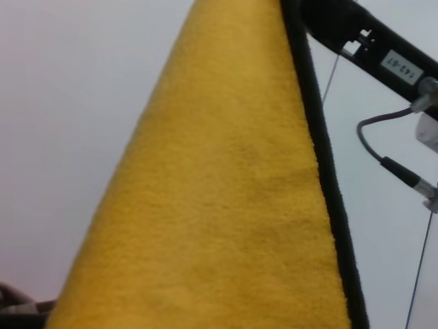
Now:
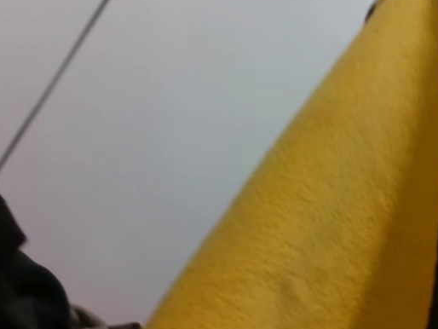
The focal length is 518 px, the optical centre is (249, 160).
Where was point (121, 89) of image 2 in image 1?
[43, 45]
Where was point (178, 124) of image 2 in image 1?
[109, 86]
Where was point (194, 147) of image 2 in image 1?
[128, 111]
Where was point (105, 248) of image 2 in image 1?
[29, 219]
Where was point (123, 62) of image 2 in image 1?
[44, 16]
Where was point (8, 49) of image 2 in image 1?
out of view
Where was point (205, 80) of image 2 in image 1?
[139, 38]
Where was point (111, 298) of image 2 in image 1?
[37, 273]
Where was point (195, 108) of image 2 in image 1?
[128, 68]
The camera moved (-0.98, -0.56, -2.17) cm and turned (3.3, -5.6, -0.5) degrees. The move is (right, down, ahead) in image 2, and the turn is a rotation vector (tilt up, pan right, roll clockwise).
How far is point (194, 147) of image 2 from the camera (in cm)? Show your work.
Same point in image 1: (128, 111)
Lens distortion: small
Corrected for the turn = (128, 111) rotated by (-3.3, 5.6, 0.5) degrees = (181, 141)
Shift in x = 181 - 194 = -13 px
Pixels from centre = 181 - 249 = -68 px
Depth = (focal length * move right - pixels from centre * move ahead) / shift = (518 * (-0.98) - (-68) * (-2.17)) / (-13) = (-507.64 - 147.56) / (-13) = -655.2 / (-13) = 50.4 cm
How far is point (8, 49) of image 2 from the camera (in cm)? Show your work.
Same point in image 1: out of view, so can't triangulate
Estimated depth ~ 41.4 cm
